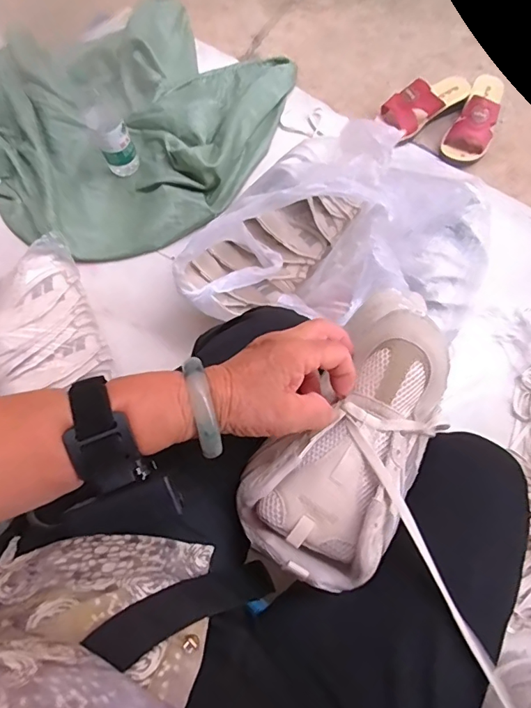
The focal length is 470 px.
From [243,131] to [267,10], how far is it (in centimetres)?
46.4

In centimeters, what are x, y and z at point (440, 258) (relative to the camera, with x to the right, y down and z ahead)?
(25.1, -13.6, 68.0)

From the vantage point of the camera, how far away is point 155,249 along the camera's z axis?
911mm

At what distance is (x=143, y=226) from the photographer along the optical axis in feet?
2.993

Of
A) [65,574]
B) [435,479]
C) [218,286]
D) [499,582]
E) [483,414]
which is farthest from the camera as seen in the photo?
[483,414]

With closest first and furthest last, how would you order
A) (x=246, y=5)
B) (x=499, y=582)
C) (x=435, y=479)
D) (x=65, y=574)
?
1. (x=65, y=574)
2. (x=499, y=582)
3. (x=435, y=479)
4. (x=246, y=5)

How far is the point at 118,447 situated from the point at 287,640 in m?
0.199

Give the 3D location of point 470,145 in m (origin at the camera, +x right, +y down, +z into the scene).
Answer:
(0.413, -0.422, 0.957)

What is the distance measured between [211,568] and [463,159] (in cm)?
93.6

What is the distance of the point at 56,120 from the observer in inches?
37.76

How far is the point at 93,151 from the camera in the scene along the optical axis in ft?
3.134

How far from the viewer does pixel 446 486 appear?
0.431 m

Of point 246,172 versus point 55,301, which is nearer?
point 55,301

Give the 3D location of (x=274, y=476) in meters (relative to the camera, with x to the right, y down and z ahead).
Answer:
(0.006, 0.085, 0.330)

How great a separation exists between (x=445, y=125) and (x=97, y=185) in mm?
733

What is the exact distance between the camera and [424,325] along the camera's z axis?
1.166 ft

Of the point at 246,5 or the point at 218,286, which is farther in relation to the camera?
the point at 246,5

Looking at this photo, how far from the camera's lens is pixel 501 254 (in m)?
0.878

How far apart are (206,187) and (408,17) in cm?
68.0

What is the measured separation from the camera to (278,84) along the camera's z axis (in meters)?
0.981

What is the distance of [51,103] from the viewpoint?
0.946 metres

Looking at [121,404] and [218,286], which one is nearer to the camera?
[121,404]

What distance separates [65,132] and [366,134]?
27.24 inches
